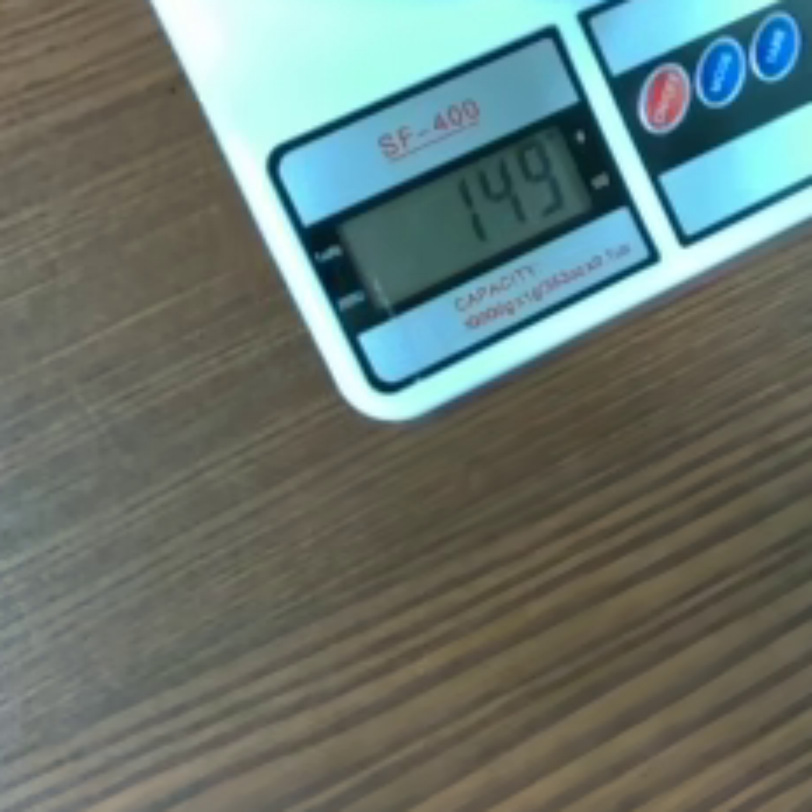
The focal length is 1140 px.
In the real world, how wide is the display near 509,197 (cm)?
2.1 centimetres.
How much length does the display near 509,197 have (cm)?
5.2 centimetres.
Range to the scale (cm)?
24.3 centimetres.
